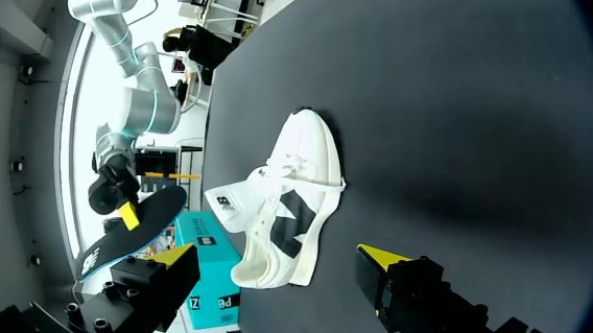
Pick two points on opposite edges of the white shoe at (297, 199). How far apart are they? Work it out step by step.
Real span ≈ 16.2 cm
Edge pixels: (223, 223), (344, 185)
Span in pixels = √((344 - 223)² + (223 - 185)²) = 127 px
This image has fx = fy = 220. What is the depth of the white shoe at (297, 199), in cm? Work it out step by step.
Depth = focal length × real span / span in pixels = 220 × 16.2 / 127 = 28.1 cm
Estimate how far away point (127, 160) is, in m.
0.386
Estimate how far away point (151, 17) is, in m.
2.446
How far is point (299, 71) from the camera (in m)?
0.399
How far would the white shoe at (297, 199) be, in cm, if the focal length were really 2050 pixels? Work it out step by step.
Depth = focal length × real span / span in pixels = 2050 × 16.2 / 127 = 261.5 cm
